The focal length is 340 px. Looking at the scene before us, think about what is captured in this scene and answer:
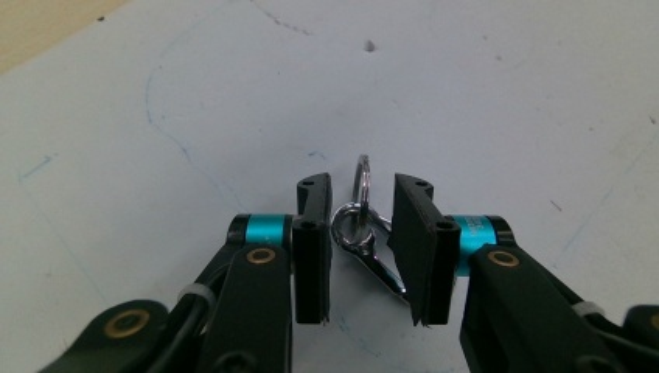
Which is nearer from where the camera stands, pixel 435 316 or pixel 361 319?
pixel 435 316

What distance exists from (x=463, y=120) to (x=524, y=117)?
2.7 cm

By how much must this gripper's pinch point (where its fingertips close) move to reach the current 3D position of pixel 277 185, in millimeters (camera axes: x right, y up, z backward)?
(-30, 8, -19)

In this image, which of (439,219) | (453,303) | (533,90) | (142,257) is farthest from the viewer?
(533,90)

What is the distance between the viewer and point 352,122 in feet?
0.468

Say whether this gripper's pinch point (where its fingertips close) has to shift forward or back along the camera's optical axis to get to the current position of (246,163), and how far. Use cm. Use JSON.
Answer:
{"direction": "forward", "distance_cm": 2.2}

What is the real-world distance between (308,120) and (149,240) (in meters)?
0.077

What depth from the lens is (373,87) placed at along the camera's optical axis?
14.8cm

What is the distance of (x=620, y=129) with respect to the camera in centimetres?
14.5

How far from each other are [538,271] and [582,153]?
0.104 meters

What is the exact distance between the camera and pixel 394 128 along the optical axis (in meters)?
0.142

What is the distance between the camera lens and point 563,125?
0.476 feet

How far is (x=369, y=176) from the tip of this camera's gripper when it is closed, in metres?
0.020

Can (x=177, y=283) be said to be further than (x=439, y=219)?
Yes

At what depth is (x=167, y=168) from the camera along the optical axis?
0.134 metres

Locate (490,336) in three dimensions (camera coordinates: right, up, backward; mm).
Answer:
(32, -29, -66)

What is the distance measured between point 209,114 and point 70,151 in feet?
0.185

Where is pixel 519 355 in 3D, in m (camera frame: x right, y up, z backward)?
(0.029, -0.026, -0.052)

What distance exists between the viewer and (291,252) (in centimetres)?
7.8

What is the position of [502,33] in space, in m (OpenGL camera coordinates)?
(0.082, 0.073, -0.159)

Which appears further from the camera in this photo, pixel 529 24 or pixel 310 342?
pixel 529 24

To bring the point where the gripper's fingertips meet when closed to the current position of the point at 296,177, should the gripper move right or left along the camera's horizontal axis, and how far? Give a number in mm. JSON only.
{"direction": "left", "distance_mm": 23}

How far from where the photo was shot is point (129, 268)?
0.399 feet

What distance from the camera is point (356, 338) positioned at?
0.383 ft

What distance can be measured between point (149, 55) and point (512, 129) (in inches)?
6.39

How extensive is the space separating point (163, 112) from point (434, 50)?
0.404 feet

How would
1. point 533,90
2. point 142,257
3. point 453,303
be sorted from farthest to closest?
1. point 533,90
2. point 142,257
3. point 453,303
